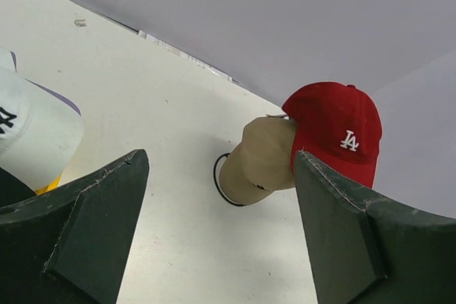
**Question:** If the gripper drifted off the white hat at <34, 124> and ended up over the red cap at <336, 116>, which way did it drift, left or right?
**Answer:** right

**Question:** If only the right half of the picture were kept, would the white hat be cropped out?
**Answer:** yes

